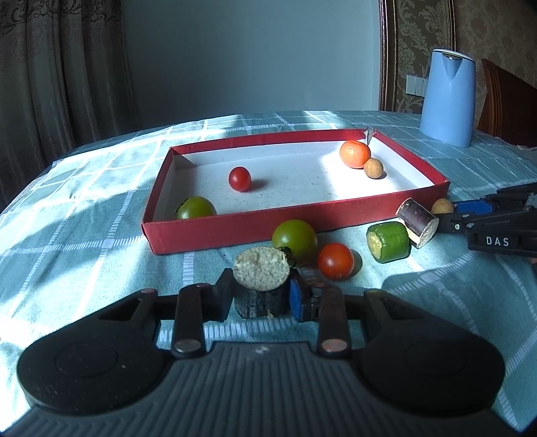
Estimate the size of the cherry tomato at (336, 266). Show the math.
True size ≈ 2.7 cm
Opposite edges: (336, 242), (336, 280)
Size in the image = 280 - 242 = 38 px
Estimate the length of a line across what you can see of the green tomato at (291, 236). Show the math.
True size ≈ 3.5 cm
Opposite edges: (278, 226), (316, 254)
Size in the image = √((316 - 278)² + (254 - 226)²) = 47 px
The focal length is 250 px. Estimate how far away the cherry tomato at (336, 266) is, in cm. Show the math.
Depth = focal length × true size / size in the image = 250 × 2.7 / 38 = 17.8 cm
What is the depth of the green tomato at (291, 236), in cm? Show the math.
Depth = focal length × true size / size in the image = 250 × 3.5 / 47 = 18.6 cm
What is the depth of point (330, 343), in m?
0.06
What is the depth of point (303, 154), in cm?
36.5
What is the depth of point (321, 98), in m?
1.07
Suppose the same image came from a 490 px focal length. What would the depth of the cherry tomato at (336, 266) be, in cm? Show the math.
Depth = focal length × true size / size in the image = 490 × 2.7 / 38 = 34.8 cm
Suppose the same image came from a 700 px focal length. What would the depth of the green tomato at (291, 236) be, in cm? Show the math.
Depth = focal length × true size / size in the image = 700 × 3.5 / 47 = 52.1 cm
